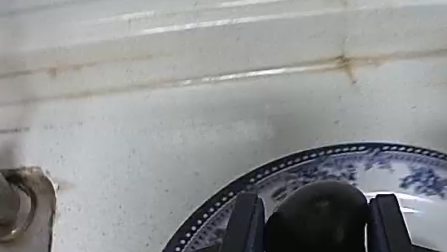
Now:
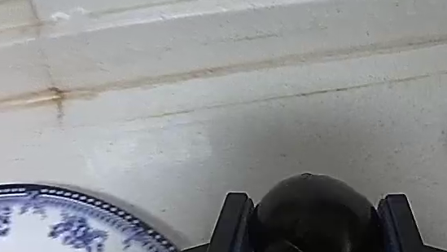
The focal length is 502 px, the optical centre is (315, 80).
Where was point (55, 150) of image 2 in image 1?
[362, 113]
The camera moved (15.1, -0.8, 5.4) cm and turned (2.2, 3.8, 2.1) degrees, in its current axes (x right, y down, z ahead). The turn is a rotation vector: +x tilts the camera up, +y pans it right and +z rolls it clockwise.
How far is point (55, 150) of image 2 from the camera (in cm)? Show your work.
Match in image 1: (362, 113)
Lens distortion: too large to triangulate
Depth by eye ~ 24.7 cm
